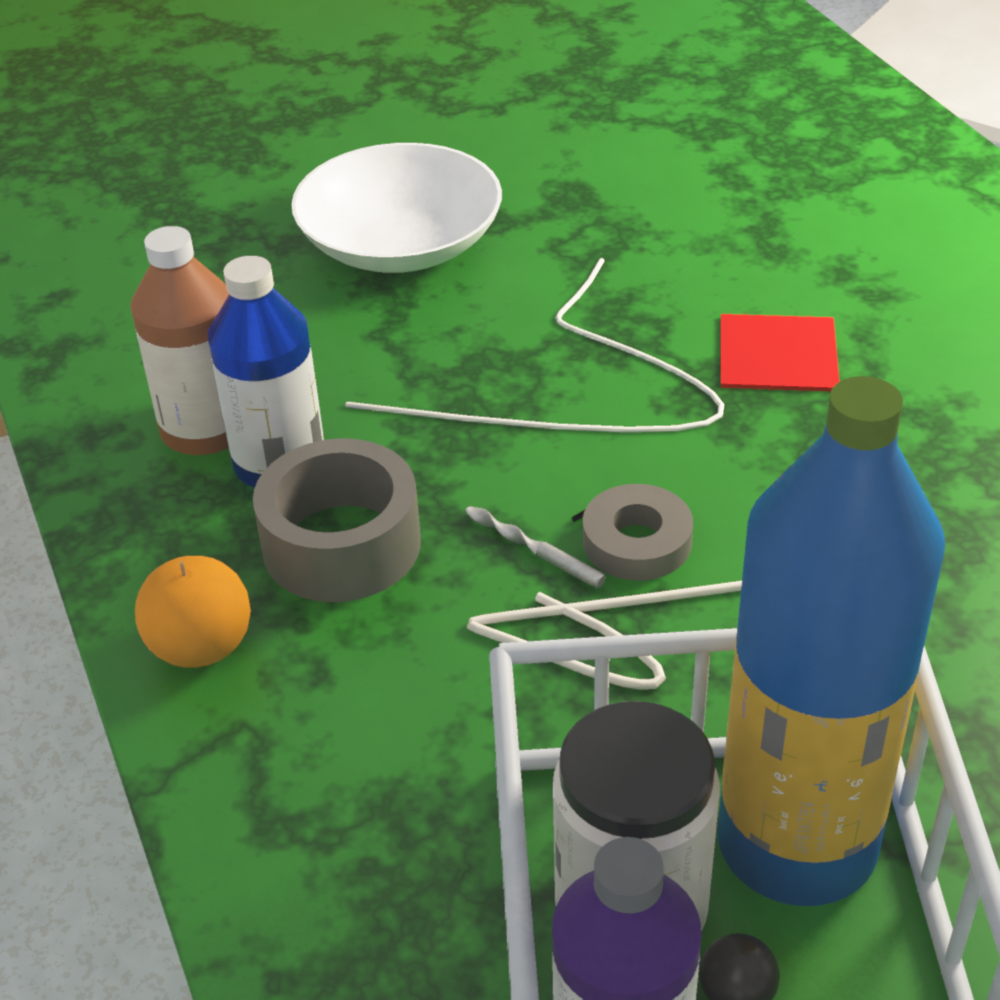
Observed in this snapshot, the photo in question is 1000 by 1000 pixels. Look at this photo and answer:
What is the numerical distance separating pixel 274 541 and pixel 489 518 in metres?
0.147

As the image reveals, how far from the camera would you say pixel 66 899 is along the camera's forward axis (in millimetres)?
1696

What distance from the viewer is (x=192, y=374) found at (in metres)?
1.091

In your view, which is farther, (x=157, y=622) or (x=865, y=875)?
(x=157, y=622)

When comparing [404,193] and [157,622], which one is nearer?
[157,622]

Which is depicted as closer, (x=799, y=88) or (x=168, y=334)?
(x=168, y=334)

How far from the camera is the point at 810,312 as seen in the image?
4.063 feet

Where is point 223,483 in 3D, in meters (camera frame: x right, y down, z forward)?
(-0.192, -0.011, 1.116)

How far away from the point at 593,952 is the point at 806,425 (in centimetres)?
53.5

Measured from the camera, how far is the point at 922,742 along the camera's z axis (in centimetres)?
84.5

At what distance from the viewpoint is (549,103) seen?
58.57 inches

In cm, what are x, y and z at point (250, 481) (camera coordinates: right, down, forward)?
(-17.2, -1.3, 111.0)

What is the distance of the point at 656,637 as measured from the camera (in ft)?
2.809

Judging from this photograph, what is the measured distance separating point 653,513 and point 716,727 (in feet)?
0.562

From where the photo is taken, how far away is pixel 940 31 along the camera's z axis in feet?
6.805

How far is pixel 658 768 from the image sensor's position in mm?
767

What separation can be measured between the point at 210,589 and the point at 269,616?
7.2 cm
